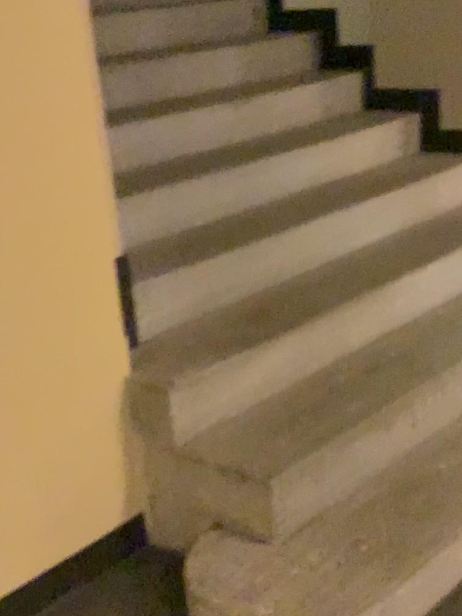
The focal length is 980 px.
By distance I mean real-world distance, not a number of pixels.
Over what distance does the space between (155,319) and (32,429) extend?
530 millimetres

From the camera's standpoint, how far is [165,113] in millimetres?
3689

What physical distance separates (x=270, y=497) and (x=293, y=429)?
26 cm

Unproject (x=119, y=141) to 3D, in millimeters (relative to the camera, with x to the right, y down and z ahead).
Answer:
(-382, -574, 3401)

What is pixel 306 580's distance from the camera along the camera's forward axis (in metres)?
2.08

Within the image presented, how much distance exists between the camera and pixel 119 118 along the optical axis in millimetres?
3653

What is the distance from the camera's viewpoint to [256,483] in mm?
2245

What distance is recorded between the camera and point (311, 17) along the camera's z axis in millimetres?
4282

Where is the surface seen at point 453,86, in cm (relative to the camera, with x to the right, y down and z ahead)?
(88, -87, 383)

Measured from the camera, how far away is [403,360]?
110 inches

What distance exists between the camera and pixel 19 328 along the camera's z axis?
2.19 m

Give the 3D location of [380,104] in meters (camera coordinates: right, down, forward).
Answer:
(0.61, -0.83, 3.96)

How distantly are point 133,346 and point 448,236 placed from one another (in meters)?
1.47

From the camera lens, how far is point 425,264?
3.23 meters

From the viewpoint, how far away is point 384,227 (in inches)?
132
